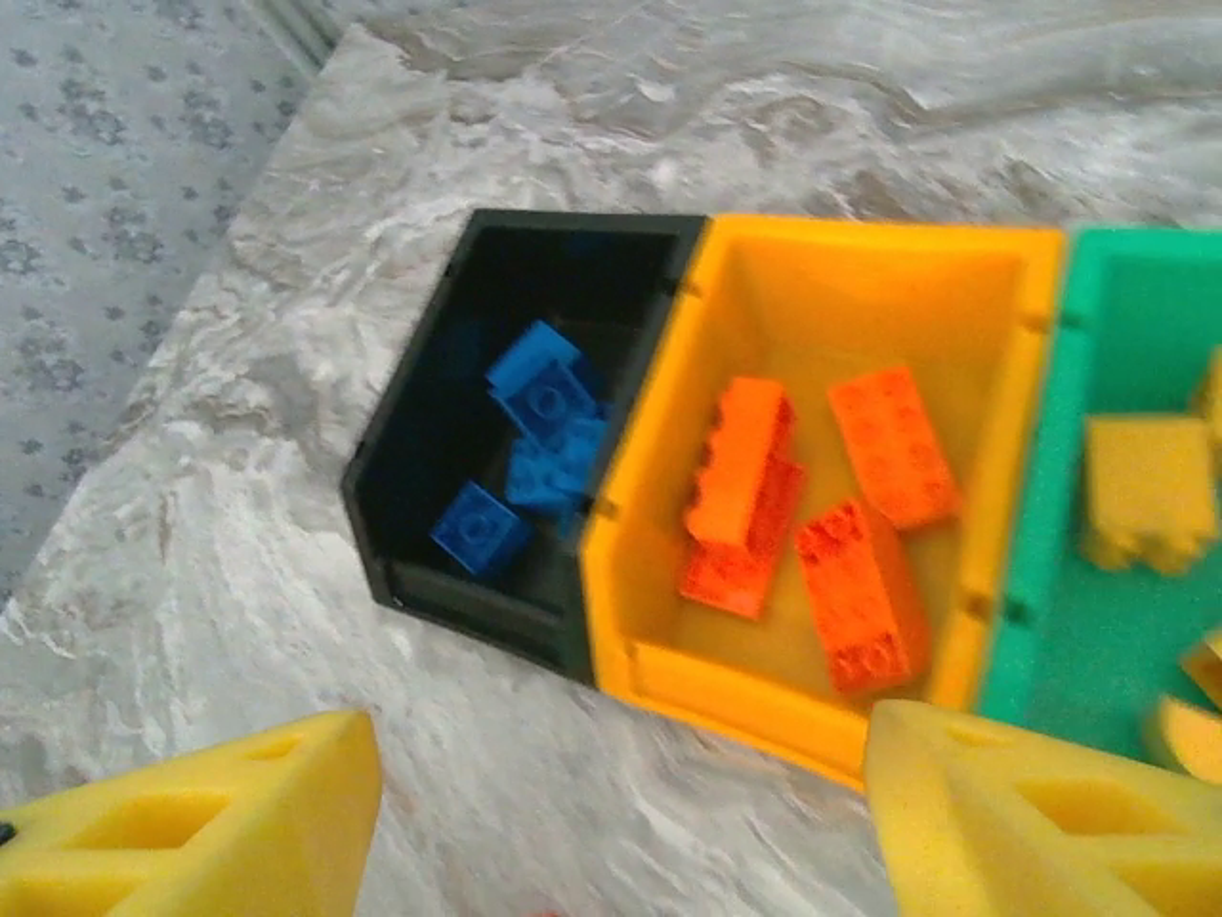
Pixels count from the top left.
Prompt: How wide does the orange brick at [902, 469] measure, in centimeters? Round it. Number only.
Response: 3

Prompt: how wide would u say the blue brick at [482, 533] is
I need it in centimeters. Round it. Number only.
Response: 4

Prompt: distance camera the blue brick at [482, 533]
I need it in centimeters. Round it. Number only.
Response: 34

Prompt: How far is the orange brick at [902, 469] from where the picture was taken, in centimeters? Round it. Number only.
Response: 27

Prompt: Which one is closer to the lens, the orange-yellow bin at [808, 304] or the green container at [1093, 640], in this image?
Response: green container

